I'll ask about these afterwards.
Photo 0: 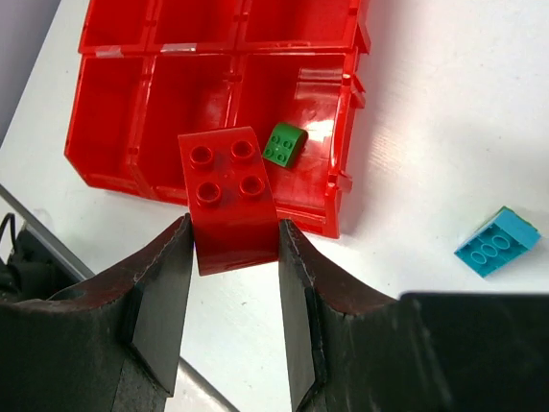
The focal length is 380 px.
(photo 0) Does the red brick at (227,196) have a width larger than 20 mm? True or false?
True.
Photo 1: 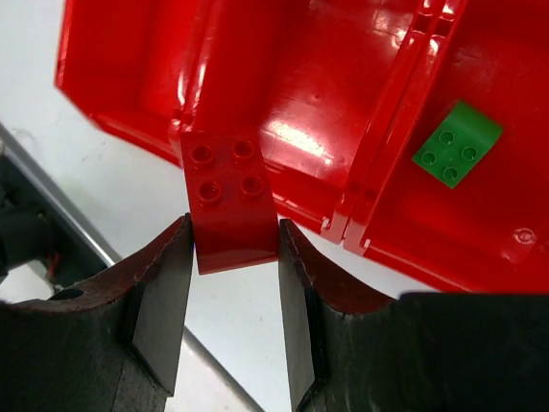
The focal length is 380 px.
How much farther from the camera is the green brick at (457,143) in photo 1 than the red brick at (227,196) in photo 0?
82 mm.
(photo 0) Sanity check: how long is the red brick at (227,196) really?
Around 57 mm.
